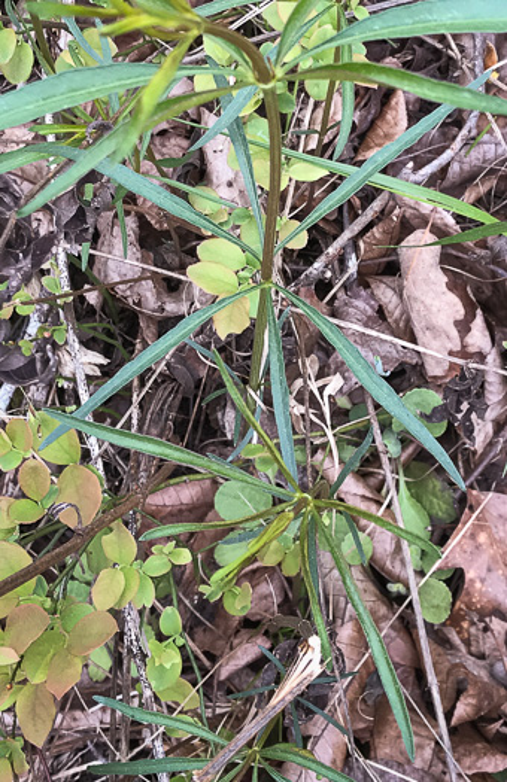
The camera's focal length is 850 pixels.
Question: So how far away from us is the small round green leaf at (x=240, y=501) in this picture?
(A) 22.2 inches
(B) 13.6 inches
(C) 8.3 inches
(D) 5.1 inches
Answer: B

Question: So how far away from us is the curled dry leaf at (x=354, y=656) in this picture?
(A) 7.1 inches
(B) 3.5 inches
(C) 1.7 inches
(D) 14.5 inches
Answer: D

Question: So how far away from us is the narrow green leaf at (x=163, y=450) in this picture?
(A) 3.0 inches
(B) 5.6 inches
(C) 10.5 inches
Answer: C

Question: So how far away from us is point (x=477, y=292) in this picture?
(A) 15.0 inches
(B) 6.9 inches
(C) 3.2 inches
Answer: A

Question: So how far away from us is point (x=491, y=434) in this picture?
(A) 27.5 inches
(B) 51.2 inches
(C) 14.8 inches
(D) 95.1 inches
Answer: C

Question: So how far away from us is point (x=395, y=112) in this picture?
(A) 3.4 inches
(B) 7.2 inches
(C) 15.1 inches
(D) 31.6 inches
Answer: C

